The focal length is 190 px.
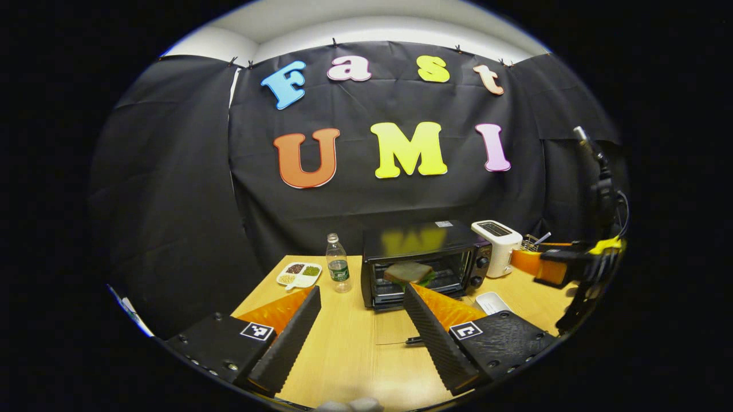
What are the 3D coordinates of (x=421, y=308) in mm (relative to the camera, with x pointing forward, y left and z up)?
(102, -38, -74)

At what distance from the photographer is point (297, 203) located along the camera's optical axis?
2.597 feet

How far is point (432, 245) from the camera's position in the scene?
1.337 feet

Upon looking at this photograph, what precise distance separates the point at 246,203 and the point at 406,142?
0.83m

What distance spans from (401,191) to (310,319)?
733mm

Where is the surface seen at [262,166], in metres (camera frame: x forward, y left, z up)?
(0.742, 0.477, 0.239)

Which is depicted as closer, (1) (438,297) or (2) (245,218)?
(1) (438,297)

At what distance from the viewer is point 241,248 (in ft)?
2.45

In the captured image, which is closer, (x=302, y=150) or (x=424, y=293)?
(x=424, y=293)

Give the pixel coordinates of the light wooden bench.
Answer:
[355,355]

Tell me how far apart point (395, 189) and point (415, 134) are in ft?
1.00

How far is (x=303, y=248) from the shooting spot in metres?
0.84

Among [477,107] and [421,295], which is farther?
[477,107]

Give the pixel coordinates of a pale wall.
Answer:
(366,23)

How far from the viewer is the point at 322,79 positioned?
66.0 cm

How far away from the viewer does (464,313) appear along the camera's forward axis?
8.4 cm

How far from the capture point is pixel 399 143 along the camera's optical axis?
0.75 metres

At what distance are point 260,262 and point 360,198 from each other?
0.67 meters

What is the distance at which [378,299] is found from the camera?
0.43 meters
